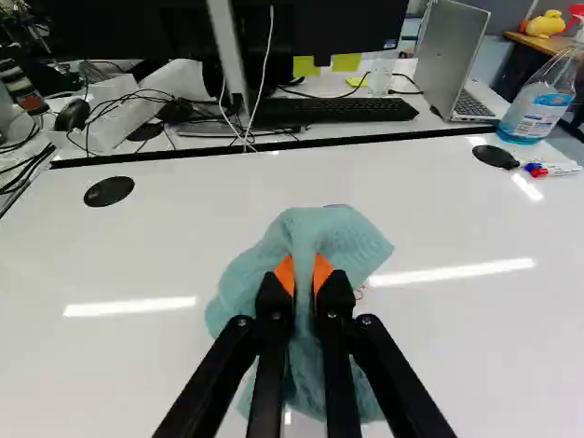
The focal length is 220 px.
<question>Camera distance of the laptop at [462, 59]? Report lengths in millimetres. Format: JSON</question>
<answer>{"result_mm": 496}</answer>
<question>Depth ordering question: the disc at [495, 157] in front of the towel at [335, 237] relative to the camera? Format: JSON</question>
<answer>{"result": false}</answer>
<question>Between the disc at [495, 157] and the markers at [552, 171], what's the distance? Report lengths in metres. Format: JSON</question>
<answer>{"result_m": 0.105}</answer>
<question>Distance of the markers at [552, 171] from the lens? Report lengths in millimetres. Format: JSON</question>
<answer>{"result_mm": 430}</answer>
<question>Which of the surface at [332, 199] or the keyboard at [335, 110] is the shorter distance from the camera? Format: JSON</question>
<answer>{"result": "surface at [332, 199]"}</answer>
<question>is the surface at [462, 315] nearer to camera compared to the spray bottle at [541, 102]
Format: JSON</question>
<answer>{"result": true}</answer>
